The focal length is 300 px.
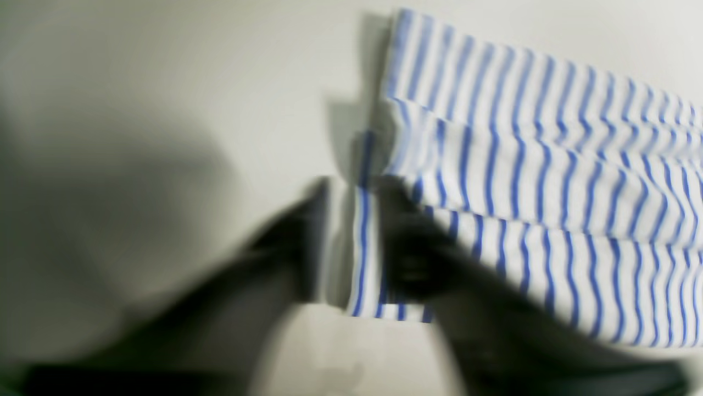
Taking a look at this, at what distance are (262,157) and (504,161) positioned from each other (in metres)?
0.177

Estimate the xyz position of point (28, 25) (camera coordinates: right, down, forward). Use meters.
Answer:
(-0.259, -0.139, 0.227)

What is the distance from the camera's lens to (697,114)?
0.240 meters

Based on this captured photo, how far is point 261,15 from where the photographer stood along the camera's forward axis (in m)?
0.234

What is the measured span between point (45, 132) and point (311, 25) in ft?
0.706

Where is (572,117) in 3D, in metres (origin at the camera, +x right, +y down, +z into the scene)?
(0.166, -0.065, 0.229)

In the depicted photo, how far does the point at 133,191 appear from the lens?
0.709 feet

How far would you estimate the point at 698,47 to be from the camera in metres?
0.248

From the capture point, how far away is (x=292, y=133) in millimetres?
227

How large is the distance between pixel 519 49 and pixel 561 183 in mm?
108

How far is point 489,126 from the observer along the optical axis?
0.221 meters

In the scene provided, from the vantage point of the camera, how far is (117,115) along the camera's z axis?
0.727 feet

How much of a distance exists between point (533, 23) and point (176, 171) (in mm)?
306

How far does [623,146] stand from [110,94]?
0.399 meters

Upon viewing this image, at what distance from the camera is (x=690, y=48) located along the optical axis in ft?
0.814

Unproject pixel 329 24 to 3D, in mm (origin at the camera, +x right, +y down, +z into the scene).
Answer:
(-22, -140, 236)

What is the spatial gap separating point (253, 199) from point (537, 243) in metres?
0.205

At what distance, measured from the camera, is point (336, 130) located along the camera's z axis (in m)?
0.228
